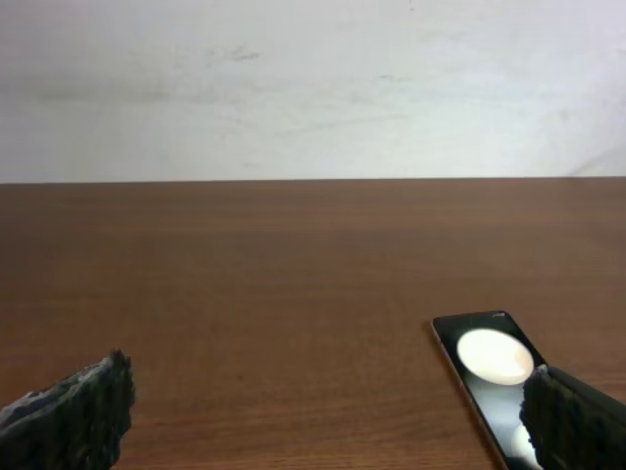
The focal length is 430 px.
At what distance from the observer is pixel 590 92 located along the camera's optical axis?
575 mm

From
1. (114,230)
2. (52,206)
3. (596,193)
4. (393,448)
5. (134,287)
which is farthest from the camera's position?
(596,193)

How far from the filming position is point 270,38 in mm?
528

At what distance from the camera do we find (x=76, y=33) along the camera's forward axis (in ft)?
1.683

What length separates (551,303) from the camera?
0.376 metres

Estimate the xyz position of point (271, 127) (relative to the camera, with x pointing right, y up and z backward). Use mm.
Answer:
(-55, 147, -583)

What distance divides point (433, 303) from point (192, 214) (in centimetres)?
30.8

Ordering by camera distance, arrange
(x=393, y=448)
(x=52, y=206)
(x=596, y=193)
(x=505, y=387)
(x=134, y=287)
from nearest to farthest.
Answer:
(x=393, y=448)
(x=505, y=387)
(x=134, y=287)
(x=52, y=206)
(x=596, y=193)

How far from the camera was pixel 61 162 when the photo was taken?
58.9 cm

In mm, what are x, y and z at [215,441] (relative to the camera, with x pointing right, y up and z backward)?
(-60, -128, -265)

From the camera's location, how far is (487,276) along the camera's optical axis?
1.364 ft

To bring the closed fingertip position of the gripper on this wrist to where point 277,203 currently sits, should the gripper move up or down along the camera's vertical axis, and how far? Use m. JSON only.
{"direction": "up", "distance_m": 0.076}

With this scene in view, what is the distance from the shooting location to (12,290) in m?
0.399

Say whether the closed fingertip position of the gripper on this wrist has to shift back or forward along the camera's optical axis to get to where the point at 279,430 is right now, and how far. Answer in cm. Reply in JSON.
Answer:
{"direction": "forward", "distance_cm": 17.7}

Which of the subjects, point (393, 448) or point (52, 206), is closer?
point (393, 448)

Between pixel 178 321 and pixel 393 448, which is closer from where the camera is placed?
pixel 393 448

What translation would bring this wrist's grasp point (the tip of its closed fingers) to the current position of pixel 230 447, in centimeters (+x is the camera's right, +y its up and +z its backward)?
(-5.5, -9.7, -16.7)

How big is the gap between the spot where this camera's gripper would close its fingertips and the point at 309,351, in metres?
0.242

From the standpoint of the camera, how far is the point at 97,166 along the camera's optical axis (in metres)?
0.595

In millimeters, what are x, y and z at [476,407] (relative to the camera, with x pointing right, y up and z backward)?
(111, -118, -281)

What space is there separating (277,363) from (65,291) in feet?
0.712

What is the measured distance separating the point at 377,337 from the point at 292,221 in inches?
8.41

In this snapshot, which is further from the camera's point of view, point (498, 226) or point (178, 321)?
point (498, 226)

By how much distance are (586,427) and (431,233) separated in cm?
42.7

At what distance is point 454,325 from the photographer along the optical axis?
13.68 inches

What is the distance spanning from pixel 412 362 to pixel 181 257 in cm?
25.7

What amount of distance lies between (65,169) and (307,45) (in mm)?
366
